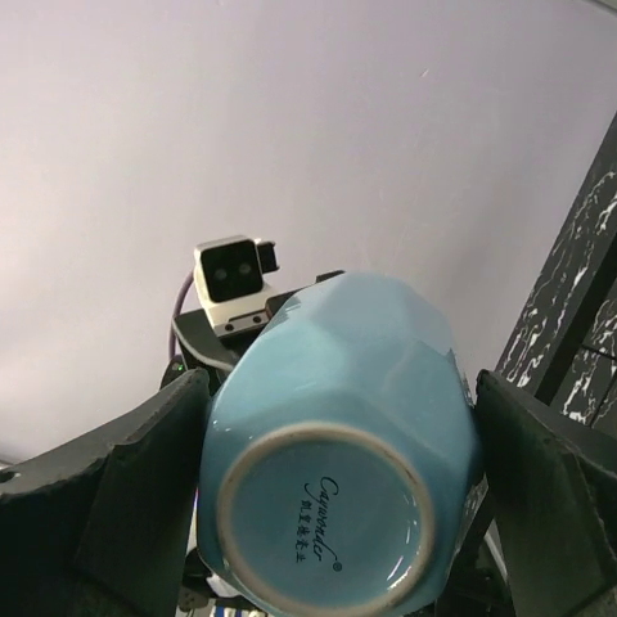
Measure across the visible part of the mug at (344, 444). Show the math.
Real size ≈ 6.1 cm
Opposite edges: (205, 444), (480, 444)
Size in pixels = 480 - 205 = 275 px
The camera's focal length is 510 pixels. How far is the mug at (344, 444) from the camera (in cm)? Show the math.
Distance = focal length * real size / size in pixels = 510 * 6.1 / 275 = 11.3 cm
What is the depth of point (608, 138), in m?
0.707
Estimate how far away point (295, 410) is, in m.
0.102
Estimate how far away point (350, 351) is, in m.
0.114
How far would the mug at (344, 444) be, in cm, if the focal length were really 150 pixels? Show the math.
Distance = focal length * real size / size in pixels = 150 * 6.1 / 275 = 3.3 cm
